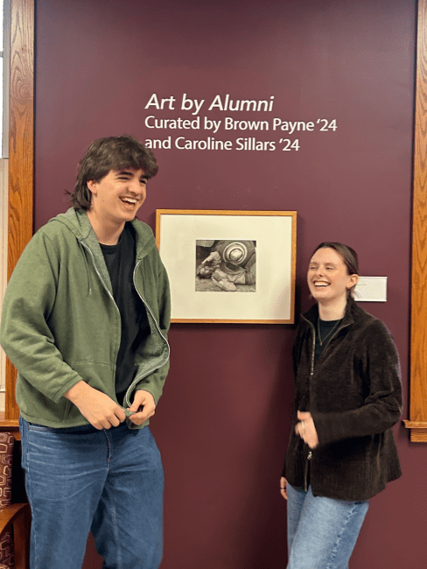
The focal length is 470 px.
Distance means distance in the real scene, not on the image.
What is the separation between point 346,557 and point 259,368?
0.85 m

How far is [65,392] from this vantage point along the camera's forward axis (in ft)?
4.71

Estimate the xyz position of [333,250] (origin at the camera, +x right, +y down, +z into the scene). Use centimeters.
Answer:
(48, -13, 187)

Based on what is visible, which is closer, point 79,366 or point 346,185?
point 79,366

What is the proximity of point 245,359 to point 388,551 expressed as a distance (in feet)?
3.75

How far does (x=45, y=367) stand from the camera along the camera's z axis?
1418 mm

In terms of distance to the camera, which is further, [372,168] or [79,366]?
[372,168]

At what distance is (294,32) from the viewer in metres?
2.22

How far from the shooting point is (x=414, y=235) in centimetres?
223

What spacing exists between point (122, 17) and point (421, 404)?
230 centimetres

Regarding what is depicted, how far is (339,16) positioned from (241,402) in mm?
1887

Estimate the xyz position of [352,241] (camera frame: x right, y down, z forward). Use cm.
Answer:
(66, -21, 225)

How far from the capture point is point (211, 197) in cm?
223

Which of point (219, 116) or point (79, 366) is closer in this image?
point (79, 366)

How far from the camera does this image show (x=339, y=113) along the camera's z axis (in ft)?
7.33

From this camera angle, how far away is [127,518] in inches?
65.8

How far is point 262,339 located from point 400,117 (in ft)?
4.07

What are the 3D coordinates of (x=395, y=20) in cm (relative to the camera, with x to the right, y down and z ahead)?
(86, -125, 223)

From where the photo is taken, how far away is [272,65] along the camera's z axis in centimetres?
222

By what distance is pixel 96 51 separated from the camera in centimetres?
220

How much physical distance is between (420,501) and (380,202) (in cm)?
144
